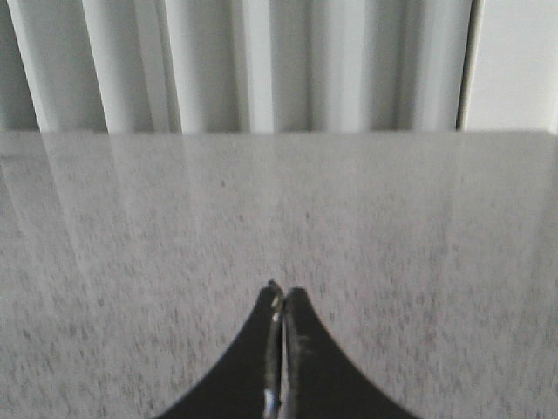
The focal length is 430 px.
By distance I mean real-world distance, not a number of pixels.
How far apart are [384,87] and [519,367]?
0.47 m

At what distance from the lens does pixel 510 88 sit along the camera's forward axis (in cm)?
57.6

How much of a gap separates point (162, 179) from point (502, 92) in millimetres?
458

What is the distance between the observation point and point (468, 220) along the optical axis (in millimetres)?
364

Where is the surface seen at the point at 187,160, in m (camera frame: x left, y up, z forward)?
(0.120, 0.050, 0.539)

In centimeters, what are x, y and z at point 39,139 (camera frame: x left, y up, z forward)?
(36.7, 9.2, 65.2)

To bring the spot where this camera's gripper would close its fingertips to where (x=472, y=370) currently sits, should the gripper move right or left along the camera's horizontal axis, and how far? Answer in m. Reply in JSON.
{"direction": "right", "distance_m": 0.094}

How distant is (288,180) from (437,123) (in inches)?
11.03

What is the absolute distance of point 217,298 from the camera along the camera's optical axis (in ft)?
0.91

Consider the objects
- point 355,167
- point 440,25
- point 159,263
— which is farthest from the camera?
point 440,25

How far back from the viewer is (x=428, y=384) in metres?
0.21

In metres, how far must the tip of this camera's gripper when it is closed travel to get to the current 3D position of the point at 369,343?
0.14

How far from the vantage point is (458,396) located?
0.20m

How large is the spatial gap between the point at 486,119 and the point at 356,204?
31.3cm

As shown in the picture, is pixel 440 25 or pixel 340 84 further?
pixel 340 84

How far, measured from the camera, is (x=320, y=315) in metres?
0.26

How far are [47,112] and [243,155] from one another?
36.6cm

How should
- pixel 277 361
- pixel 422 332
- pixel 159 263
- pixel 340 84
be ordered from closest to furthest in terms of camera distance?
pixel 277 361
pixel 422 332
pixel 159 263
pixel 340 84

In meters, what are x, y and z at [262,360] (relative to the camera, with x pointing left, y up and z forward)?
(0.004, -0.029, 0.079)

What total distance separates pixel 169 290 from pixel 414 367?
6.35 inches

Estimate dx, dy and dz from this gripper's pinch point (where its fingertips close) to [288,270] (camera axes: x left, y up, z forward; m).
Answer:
(-0.003, -0.018, 0.187)

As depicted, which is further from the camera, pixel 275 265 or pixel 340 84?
pixel 340 84

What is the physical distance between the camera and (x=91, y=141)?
0.63 meters

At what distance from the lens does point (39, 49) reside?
653mm

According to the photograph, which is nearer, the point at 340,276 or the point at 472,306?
the point at 472,306

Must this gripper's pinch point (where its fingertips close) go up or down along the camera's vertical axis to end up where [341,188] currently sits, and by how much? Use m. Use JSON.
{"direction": "up", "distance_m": 0.043}

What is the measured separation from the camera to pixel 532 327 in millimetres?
242
